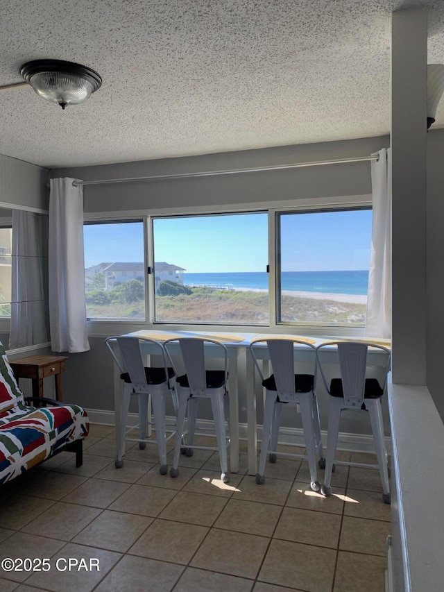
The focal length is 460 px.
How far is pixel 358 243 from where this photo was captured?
3814 millimetres

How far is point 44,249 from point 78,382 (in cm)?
139

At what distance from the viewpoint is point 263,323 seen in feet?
13.4

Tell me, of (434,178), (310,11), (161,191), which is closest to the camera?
(310,11)

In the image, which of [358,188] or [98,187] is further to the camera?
[98,187]

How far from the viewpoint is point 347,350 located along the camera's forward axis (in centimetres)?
292

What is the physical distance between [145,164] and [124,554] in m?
3.20

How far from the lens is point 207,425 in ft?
13.8

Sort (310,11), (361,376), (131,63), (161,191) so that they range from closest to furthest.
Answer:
(310,11), (131,63), (361,376), (161,191)

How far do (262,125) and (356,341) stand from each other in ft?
5.48

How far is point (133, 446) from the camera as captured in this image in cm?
394

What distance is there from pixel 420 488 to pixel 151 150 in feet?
11.4

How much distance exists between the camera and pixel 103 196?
4.45 m

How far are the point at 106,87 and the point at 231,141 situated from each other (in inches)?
52.6

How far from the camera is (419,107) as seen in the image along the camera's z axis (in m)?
1.92

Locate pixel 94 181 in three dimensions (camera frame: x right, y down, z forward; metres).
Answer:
(-1.20, -1.08, 4.32)

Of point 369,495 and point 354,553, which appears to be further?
point 369,495

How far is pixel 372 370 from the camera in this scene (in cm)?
370

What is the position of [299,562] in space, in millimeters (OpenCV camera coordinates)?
(388, 1337, 2307)

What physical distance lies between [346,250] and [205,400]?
183 cm

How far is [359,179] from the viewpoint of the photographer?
3.70 meters

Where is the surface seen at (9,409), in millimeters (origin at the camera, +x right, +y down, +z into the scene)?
(-1592, 852, 3439)

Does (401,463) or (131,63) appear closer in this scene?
(401,463)
